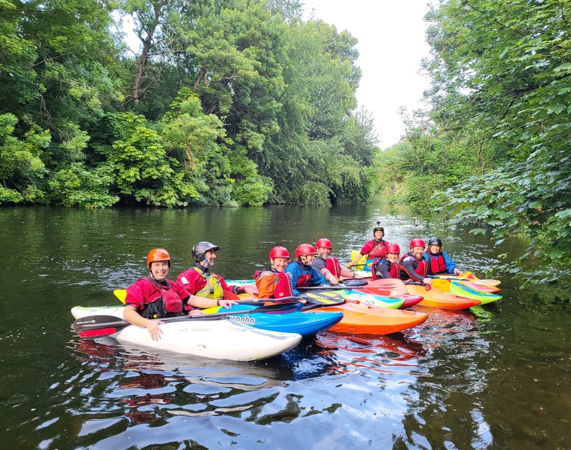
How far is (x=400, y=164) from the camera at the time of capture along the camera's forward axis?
1345cm

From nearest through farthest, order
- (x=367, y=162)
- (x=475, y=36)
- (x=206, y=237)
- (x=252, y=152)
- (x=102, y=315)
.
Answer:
(x=102, y=315) < (x=475, y=36) < (x=206, y=237) < (x=252, y=152) < (x=367, y=162)

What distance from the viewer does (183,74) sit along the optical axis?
2861 cm

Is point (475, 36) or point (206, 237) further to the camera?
point (206, 237)

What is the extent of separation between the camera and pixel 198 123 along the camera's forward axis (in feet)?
75.1

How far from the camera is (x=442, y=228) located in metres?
20.8

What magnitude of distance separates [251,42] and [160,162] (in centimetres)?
1257

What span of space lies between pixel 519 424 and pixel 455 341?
2194 mm

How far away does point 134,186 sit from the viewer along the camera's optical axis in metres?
22.6

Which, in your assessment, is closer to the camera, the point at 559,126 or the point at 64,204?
the point at 559,126

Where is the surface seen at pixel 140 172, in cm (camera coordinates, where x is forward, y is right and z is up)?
(2258, -802, 293)

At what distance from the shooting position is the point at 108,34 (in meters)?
22.4

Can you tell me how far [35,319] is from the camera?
5.64m

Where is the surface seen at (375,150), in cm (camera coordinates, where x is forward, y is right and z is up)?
(4438, 983, 813)

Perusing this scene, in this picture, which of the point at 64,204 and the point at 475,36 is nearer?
the point at 475,36

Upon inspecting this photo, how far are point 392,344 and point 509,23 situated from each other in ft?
14.0

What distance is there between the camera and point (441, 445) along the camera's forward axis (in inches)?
120

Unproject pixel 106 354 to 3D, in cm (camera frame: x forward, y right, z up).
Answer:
(467, -205, -148)

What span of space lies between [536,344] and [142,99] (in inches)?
1094

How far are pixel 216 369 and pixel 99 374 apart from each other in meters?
1.16

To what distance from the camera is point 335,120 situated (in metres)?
40.2

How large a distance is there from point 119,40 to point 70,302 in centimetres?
2514

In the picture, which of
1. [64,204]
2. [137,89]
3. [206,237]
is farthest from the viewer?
[137,89]
